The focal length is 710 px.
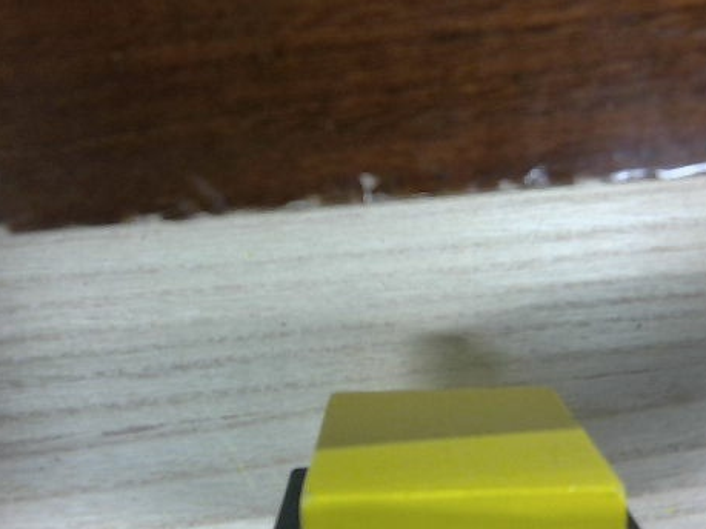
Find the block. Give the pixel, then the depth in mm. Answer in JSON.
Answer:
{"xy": [462, 508], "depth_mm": 107}

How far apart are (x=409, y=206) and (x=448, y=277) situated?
2.1cm

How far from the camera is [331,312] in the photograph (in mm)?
186

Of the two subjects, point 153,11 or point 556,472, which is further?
point 556,472

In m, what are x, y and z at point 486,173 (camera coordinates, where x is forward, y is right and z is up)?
(0.094, 0.018, 0.012)

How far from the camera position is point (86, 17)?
0.091m

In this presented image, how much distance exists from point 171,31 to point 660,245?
14.6 centimetres

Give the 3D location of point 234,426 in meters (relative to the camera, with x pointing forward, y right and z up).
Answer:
(0.189, -0.031, -0.042)

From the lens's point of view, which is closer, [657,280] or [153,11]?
[153,11]

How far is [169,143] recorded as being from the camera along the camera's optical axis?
9.2 cm

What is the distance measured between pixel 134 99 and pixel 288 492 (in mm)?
75

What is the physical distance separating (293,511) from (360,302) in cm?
7.1

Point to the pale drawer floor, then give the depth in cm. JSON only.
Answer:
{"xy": [354, 323], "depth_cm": 18.7}

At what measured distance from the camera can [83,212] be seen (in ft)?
0.303

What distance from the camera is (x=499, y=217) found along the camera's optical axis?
18.5cm

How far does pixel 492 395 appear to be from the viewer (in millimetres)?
142

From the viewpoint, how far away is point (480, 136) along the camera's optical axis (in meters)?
0.094

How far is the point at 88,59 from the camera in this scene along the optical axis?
9.1cm

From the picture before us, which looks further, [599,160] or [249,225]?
[249,225]
